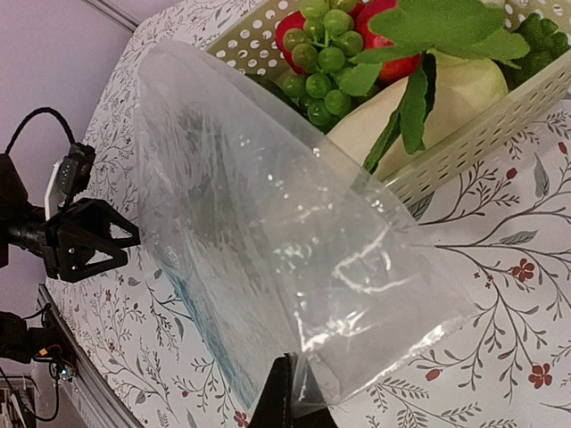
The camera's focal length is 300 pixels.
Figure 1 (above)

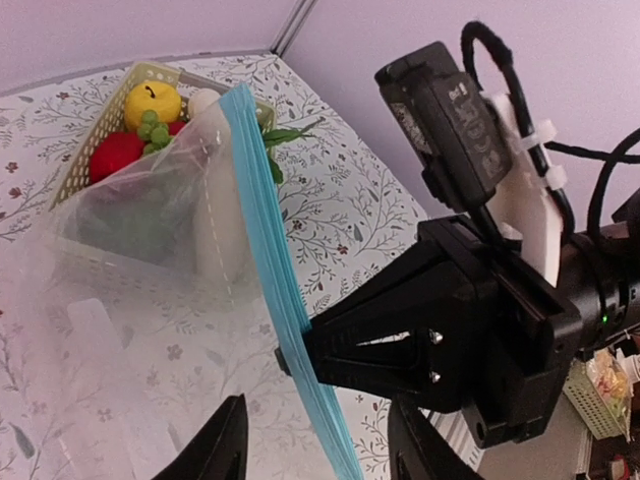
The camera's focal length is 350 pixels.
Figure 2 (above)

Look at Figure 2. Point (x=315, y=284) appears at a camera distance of forty-four centimetres.
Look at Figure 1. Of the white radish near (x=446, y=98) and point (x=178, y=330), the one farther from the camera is point (x=178, y=330).
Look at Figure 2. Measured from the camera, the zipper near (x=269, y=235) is thirteen centimetres away.
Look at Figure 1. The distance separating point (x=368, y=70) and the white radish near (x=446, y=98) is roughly seven centimetres.
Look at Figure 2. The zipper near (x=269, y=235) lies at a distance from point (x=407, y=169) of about sixty-six centimetres.
